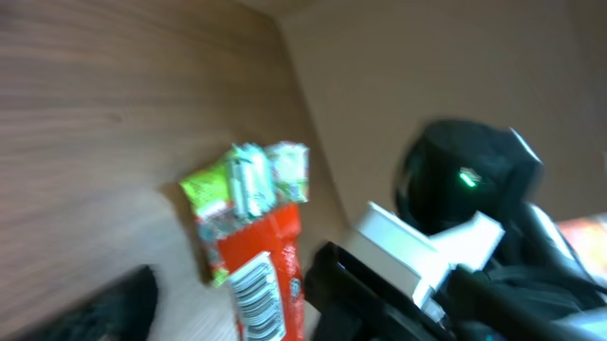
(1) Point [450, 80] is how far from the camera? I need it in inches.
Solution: I'd say 31.5 inches.
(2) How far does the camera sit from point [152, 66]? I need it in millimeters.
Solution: The camera is 437 millimeters from point [152, 66].
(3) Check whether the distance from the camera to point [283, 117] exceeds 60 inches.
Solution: no
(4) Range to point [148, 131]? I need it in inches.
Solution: The camera is 15.9 inches from point [148, 131].
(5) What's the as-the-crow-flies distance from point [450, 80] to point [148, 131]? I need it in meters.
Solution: Best guess: 0.732 meters.
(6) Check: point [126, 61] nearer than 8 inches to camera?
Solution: no
